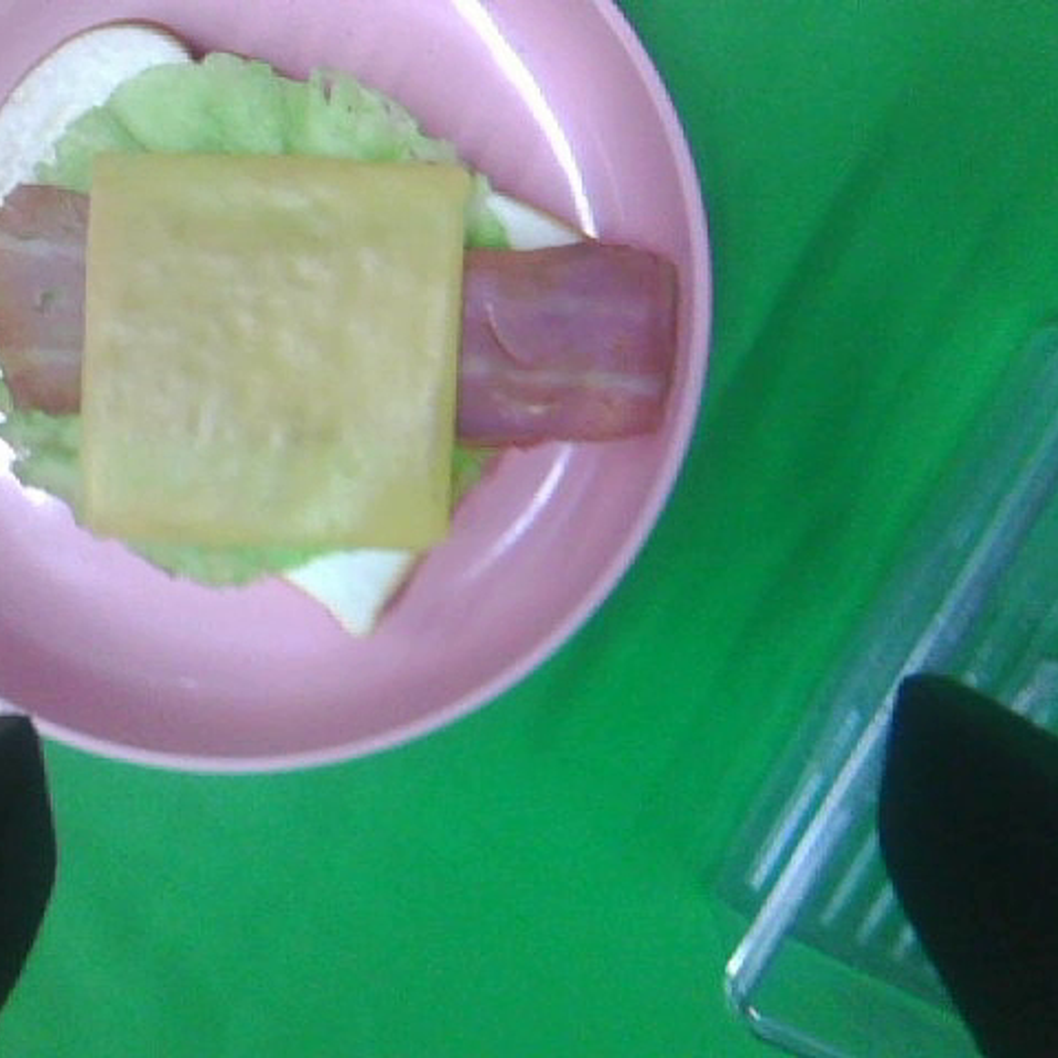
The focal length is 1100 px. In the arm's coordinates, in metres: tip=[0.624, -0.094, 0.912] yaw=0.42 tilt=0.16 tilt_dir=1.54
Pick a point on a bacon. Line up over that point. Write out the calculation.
Bacon: at (569, 325)
Where the gripper would land: (394, 501)
Offset right in the picture ≈ 0.040 m
Offset up in the picture ≈ 0.038 m
Picture right, in the arm's axes = (cos(yaw), sin(yaw)) = (cos(0.42), sin(0.42)) = (0.913, 0.408)
Picture up, in the arm's axes = (-sin(yaw), cos(yaw)) = (-0.408, 0.913)
Move = offset right · picture right + offset up · picture up = 0.040 · (0.913, 0.408) + 0.038 · (-0.408, 0.913) = (0.021, 0.051) m
New position = tip + move = (0.624, -0.094) + (0.021, 0.051) = (0.645, -0.043) m
Distance to move = √(0.021² + 0.051²) = 0.055 m
Lined up before the move (within 0.02 m)? 0.055 ≥ 0.02, so no
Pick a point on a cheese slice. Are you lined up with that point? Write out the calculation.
Cheese slice: at (272, 358)
Where the gripper would land: (394, 501)
Offset right in the picture ≈ -0.026 m
Offset up in the picture ≈ 0.032 m
Picture right, in the arm's axes = (cos(yaw), sin(yaw)) = (cos(0.42), sin(0.42)) = (0.913, 0.408)
Picture up, in the arm's axes = (-sin(yaw), cos(yaw)) = (-0.408, 0.913)
Move = offset right · picture right + offset up · picture up = -0.026 · (0.913, 0.408) + 0.032 · (-0.408, 0.913) = (-0.037, 0.019) m
New position = tip + move = (0.624, -0.094) + (-0.037, 0.019) = (0.587, -0.075) m
Distance to move = √((-0.037)² + 0.019²) = 0.042 m
Lined up (within 0.02 m)? 0.042 ≥ 0.02, so no
